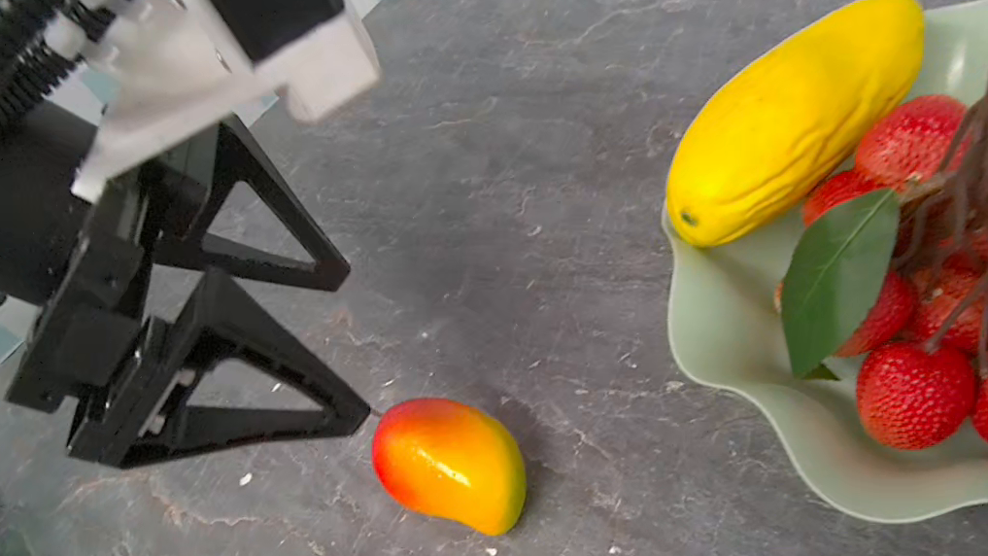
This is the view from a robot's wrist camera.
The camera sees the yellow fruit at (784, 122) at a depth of 25 cm.
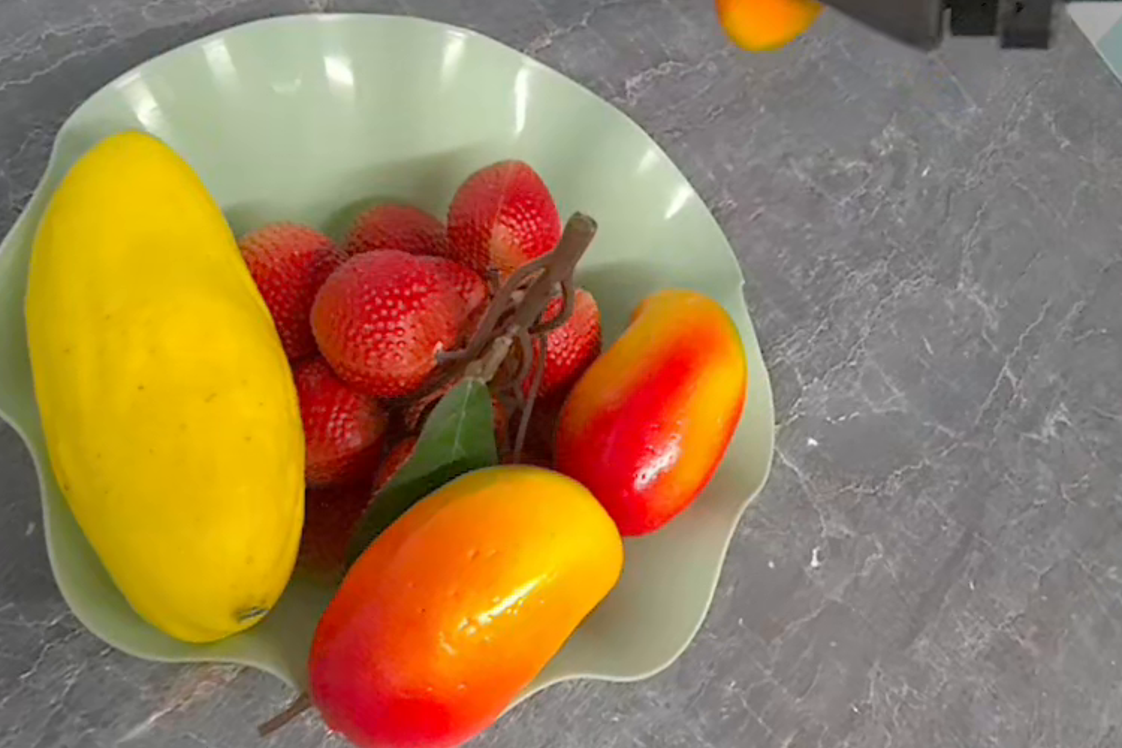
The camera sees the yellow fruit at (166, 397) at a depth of 23 cm.
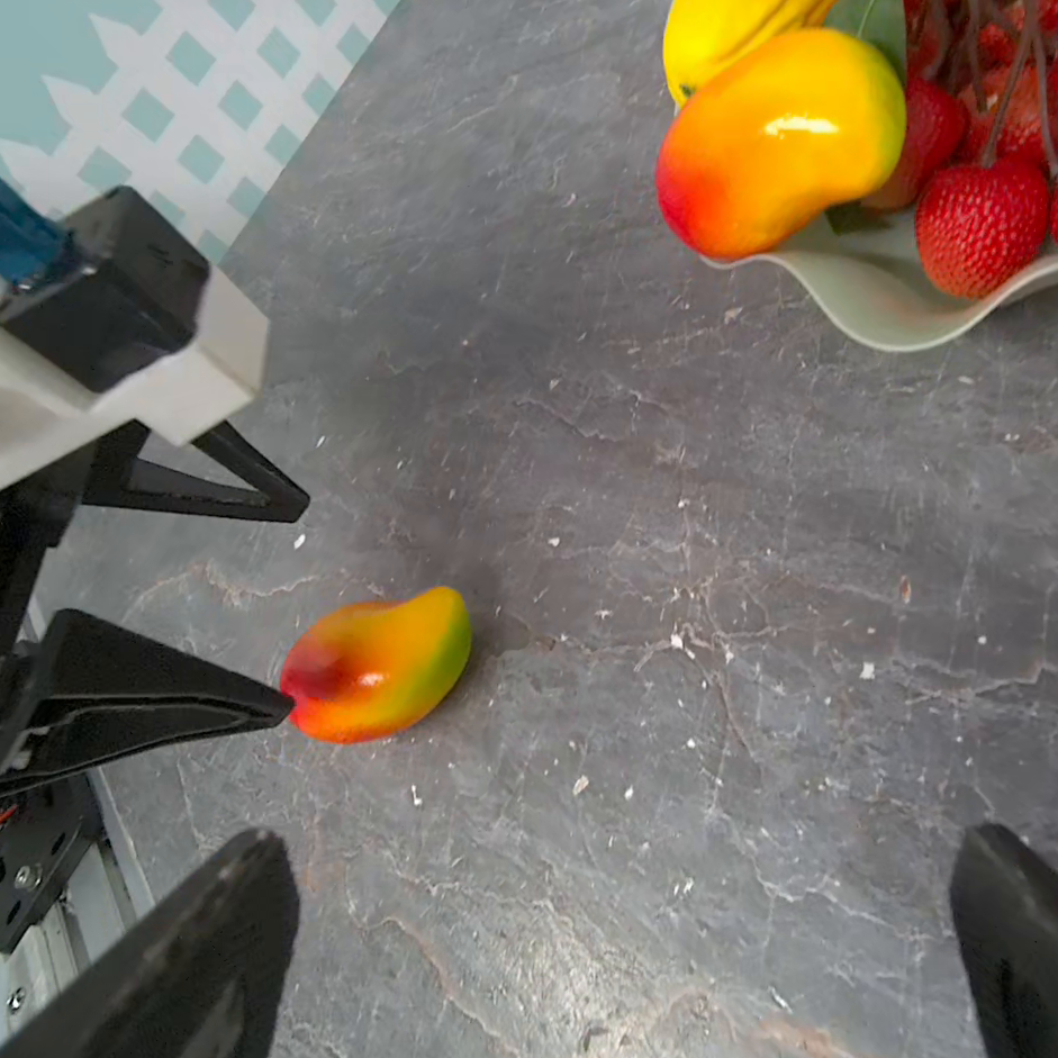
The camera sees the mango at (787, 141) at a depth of 20 cm.
